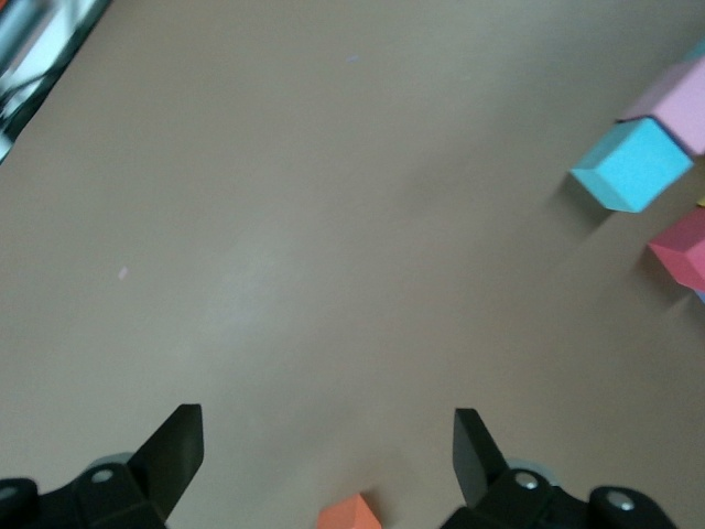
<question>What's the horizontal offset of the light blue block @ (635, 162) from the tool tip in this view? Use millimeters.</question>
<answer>For the light blue block @ (635, 162): 259mm right.</answer>
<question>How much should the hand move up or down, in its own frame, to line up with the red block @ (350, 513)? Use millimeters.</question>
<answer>Shift 268mm down.</answer>
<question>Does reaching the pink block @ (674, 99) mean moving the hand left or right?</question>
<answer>Confirmed: right.</answer>
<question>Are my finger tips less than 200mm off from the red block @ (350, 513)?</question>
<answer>No.</answer>
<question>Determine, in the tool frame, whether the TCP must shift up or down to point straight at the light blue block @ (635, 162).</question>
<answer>Go up.</answer>
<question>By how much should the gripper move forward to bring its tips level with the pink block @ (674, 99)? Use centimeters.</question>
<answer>22.1cm more.</answer>
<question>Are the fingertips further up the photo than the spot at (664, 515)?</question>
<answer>Yes.</answer>
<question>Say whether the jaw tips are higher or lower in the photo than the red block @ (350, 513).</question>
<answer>In the photo, the jaw tips appear higher than the red block @ (350, 513).</answer>
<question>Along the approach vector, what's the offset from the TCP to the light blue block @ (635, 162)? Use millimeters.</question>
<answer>227mm from the fingertips.</answer>
